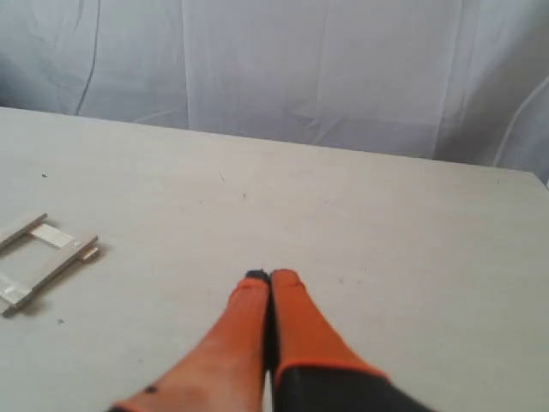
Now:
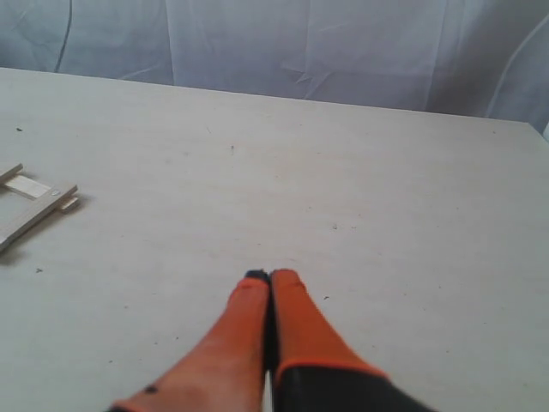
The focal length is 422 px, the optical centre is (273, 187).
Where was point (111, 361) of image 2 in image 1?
out of view
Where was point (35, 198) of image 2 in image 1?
[59, 248]
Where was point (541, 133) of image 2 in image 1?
[545, 184]
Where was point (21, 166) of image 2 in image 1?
[45, 214]
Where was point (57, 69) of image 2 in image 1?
[77, 112]
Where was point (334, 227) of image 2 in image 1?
[343, 282]
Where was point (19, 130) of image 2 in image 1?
[44, 176]
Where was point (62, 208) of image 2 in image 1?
[83, 257]
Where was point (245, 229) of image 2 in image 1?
hidden
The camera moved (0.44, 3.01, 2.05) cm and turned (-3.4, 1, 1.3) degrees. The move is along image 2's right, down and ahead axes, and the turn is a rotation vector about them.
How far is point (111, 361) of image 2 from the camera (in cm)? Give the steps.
Same point in image 1: out of view, so can't triangulate
Depth ≈ 28.4 cm
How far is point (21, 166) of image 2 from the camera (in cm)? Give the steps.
Same point in image 1: (45, 214)
Lens distortion: small
Corrected for the turn = (45, 214) rotated by (3.4, -1, -1.3) degrees = (36, 194)
Disparity in y = 194 − 166 = 28 px
Pixels from centre = 194 − 187 = 7 px
Depth = (focal length × move down − pixels from centre × move ahead) ÷ disparity = (422 × 3.01 − 7 × 2.05) ÷ 28 = (1270.22 − 14.35) ÷ 28 = 1255.87 ÷ 28 = 44.9 cm
